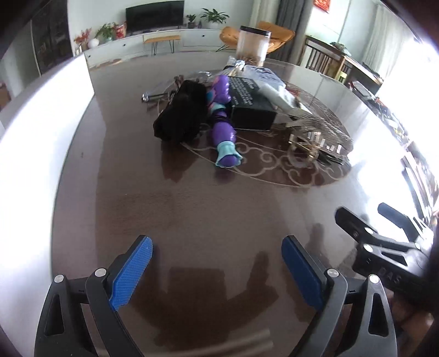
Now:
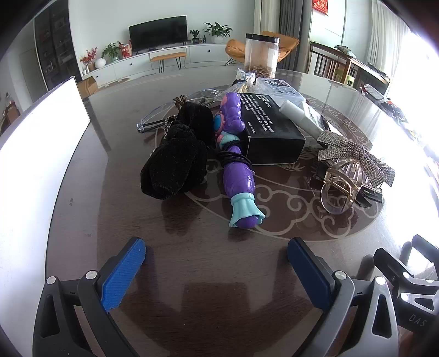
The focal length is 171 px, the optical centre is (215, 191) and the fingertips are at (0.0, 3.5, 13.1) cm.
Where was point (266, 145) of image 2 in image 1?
[246, 114]
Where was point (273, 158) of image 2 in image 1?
[250, 124]
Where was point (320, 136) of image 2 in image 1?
[290, 112]
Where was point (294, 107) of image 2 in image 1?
[270, 88]
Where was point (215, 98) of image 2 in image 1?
[208, 80]
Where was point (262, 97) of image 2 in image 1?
[247, 80]
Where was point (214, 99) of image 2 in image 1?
[207, 80]
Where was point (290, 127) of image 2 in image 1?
[266, 102]
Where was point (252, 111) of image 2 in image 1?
[237, 89]
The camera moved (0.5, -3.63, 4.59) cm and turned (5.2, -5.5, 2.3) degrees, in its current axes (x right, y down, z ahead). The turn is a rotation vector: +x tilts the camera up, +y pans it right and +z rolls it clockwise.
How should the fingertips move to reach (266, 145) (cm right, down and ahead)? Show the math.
Same point in image 1: (246, 114)
Lens distortion: too large to triangulate
Depth ≈ 14.1 cm
Right of the camera ≈ 4.4 cm
Down from the camera ≈ -4.0 cm
From the fingertips = (right, down, depth) - fingertips = (4.4, -4.0, 14.1) - (0.0, 3.5, 13.1) = (4.4, -7.5, 1.0) cm
Is that point where the fingertips would close? no
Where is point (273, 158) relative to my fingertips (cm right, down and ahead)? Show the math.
Same point in image 1: (250, 124)
Lens distortion: too large to triangulate
Depth ≈ 15.6 cm
Right of the camera ≈ 5.5 cm
Down from the camera ≈ -3.1 cm
From the fingertips = (right, down, depth) - fingertips = (5.5, -3.1, 15.6) - (0.0, 3.5, 13.1) = (5.5, -6.6, 2.5) cm
Is that point where the fingertips would close? no
